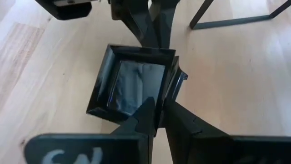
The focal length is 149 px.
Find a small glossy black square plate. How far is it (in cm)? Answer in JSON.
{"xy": [131, 86], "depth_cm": 11.7}
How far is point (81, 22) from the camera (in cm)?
19.8
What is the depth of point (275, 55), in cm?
26.3
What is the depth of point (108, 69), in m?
0.124
